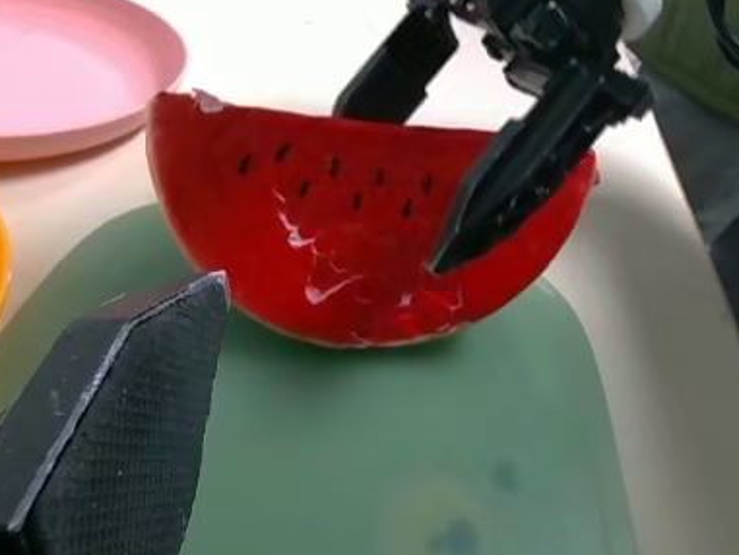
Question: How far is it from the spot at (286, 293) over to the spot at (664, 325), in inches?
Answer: 6.8in

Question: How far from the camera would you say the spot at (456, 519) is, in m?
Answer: 0.235m

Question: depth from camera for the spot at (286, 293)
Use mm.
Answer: 265mm

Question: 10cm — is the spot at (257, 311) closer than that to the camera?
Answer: no

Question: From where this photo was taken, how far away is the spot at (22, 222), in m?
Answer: 0.317m

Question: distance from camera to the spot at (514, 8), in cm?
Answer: 22.0cm

